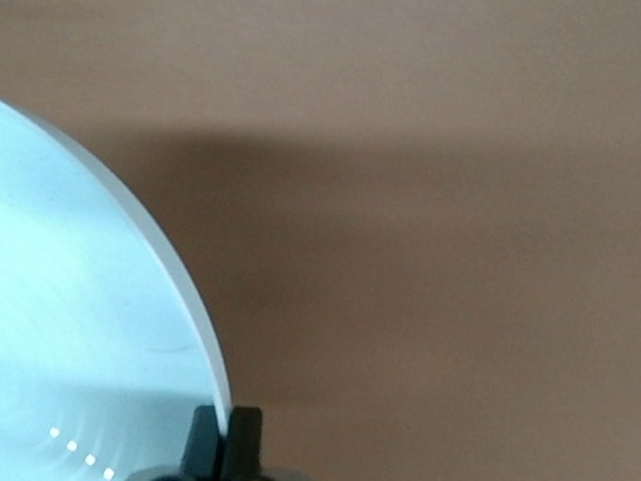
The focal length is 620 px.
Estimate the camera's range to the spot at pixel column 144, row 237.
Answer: approx. 14.6cm
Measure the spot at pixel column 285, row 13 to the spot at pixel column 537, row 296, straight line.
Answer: approx. 25.7cm
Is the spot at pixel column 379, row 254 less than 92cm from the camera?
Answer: yes
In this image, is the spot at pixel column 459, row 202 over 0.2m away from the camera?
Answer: yes
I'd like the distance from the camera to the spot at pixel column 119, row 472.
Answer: approx. 18.0cm
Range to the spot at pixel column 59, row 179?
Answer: approx. 15.5cm
